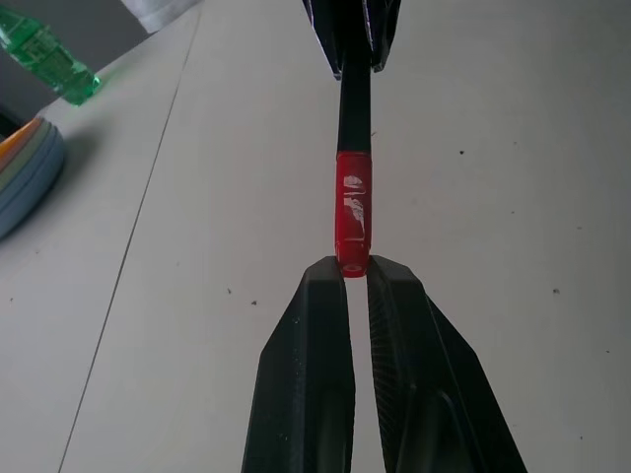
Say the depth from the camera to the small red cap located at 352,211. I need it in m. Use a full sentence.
In this image, the depth of the small red cap located at 352,211 is roughly 0.096 m.

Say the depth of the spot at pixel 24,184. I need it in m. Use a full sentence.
In this image, the depth of the spot at pixel 24,184 is roughly 0.333 m.

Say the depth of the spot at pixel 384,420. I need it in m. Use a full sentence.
In this image, the depth of the spot at pixel 384,420 is roughly 0.068 m.

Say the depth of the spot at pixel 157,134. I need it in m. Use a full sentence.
In this image, the depth of the spot at pixel 157,134 is roughly 0.320 m.

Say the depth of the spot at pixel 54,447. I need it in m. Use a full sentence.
In this image, the depth of the spot at pixel 54,447 is roughly 0.178 m.

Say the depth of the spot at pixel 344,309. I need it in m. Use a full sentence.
In this image, the depth of the spot at pixel 344,309 is roughly 0.071 m.

